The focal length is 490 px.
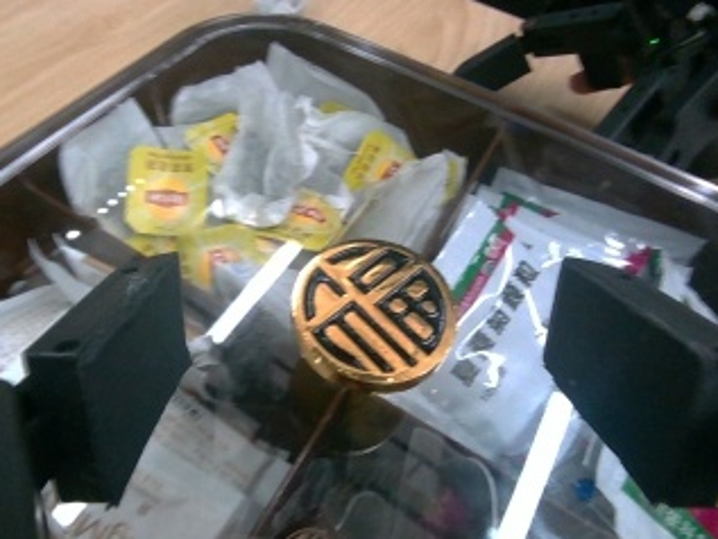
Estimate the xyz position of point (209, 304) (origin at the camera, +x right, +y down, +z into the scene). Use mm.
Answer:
(-42, 10, 136)

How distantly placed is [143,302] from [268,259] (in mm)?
80

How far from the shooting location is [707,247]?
0.188 m

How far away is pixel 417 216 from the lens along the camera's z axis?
0.160 m

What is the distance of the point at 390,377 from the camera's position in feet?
0.293

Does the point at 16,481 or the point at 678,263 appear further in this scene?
the point at 678,263

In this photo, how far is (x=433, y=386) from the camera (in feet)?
0.443

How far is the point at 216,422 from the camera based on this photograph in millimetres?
137

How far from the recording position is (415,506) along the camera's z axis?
4.65 inches

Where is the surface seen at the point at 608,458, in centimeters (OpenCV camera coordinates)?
(6.0, 4.6, 12.3)

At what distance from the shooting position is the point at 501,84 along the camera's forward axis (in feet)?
0.920

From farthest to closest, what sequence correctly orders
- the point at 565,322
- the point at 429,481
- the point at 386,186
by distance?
the point at 386,186 > the point at 429,481 > the point at 565,322

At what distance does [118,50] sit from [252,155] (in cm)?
16.8

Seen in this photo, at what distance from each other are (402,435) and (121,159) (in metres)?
0.131

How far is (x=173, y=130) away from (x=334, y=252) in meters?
0.114

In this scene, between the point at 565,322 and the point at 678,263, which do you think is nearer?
the point at 565,322

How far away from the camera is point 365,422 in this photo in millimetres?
128

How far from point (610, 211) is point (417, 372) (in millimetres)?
143

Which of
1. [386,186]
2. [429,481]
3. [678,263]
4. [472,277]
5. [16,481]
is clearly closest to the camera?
[16,481]

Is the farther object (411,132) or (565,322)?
(411,132)

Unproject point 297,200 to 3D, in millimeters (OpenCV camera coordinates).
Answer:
(-23, -25, 181)

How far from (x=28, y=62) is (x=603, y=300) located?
312mm

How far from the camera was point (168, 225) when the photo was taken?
6.64 inches
